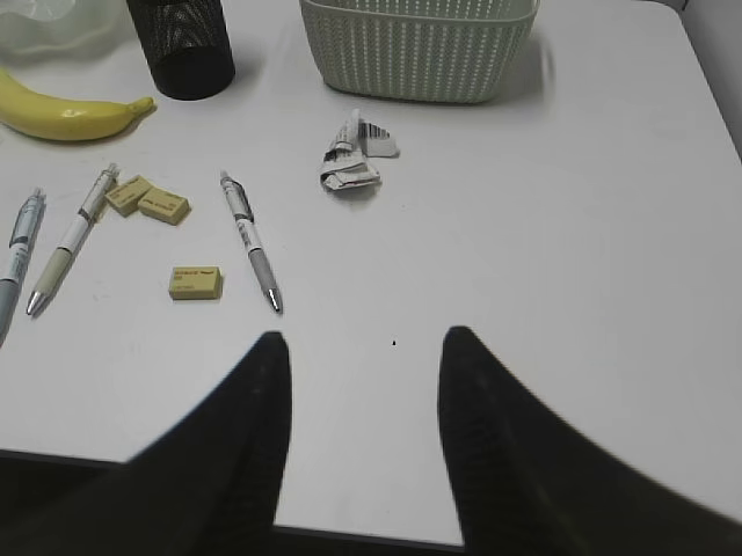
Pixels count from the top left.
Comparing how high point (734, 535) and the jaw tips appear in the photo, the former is lower.
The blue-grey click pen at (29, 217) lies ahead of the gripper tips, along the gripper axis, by 30.3cm.
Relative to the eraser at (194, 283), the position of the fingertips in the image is lower.
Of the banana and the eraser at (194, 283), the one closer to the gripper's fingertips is the eraser.
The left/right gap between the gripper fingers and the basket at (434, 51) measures 6.1cm to the right.
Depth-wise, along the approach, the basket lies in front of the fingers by 38.5cm.
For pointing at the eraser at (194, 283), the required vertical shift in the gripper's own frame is down.
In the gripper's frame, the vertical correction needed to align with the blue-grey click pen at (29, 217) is 7.5cm down.
